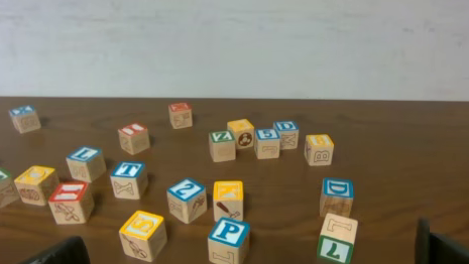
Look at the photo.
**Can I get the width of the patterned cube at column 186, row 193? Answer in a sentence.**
To fit around the patterned cube at column 186, row 193, the fingers should spread 45 millimetres.

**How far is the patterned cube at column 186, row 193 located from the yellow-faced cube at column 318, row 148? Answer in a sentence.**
In the real scene, the patterned cube at column 186, row 193 and the yellow-faced cube at column 318, row 148 are separated by 186 millimetres, point to point.

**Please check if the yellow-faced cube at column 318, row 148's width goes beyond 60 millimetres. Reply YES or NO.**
NO

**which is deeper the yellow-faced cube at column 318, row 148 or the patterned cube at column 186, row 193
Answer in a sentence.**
Of the yellow-faced cube at column 318, row 148 and the patterned cube at column 186, row 193, the more remote from the camera is the yellow-faced cube.

